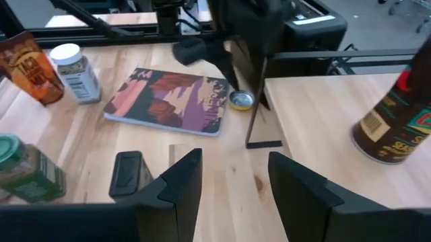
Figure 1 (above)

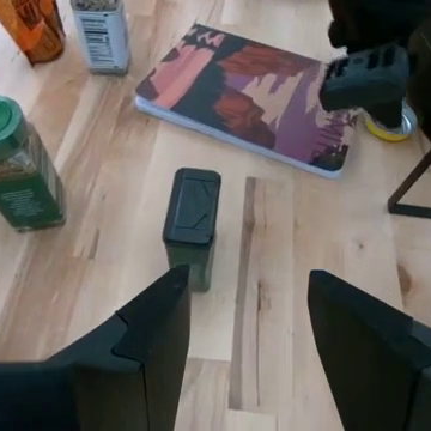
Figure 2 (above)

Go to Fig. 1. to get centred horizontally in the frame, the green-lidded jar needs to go right.
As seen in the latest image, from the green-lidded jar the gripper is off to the right.
